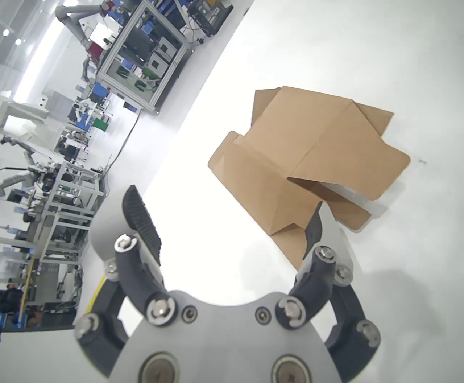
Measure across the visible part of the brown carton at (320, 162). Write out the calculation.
Physical span ≈ 17.6 cm
Endpoints: (257, 90), (368, 218)
Apparent span = √((368 - 257)² + (218 - 90)²) = 169 px
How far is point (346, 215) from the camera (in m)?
0.154
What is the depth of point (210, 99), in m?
0.413
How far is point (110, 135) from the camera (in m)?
4.890
